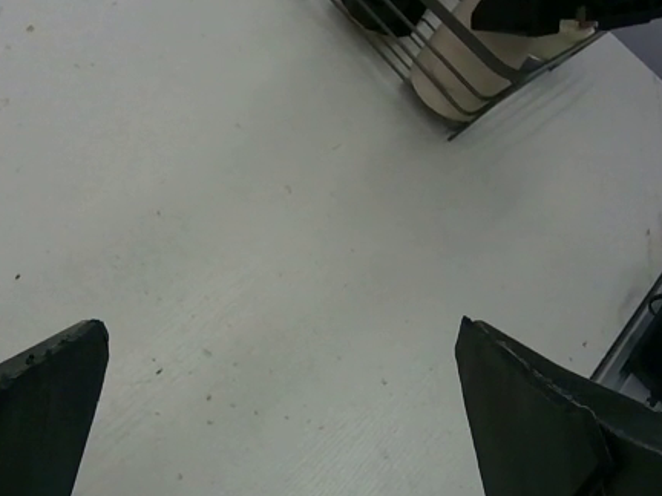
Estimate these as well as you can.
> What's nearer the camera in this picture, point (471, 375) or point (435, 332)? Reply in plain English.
When point (471, 375) and point (435, 332) are compared by distance to the camera, the closer is point (471, 375).
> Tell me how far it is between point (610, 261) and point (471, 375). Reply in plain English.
As the crow flies, point (610, 261) to point (471, 375) is 17.7 inches.
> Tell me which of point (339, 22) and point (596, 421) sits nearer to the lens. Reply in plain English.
From the camera's viewpoint, the closer of point (339, 22) and point (596, 421) is point (596, 421).
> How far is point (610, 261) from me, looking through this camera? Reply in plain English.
Point (610, 261) lies at roughly 21.3 inches from the camera.
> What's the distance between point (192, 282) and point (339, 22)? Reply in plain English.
Point (192, 282) and point (339, 22) are 11.6 inches apart.
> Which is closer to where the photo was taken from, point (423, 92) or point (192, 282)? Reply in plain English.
Comparing point (423, 92) with point (192, 282), the nearer to the camera is point (192, 282).
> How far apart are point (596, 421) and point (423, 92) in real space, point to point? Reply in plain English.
Between point (596, 421) and point (423, 92), the distance is 17.7 inches.
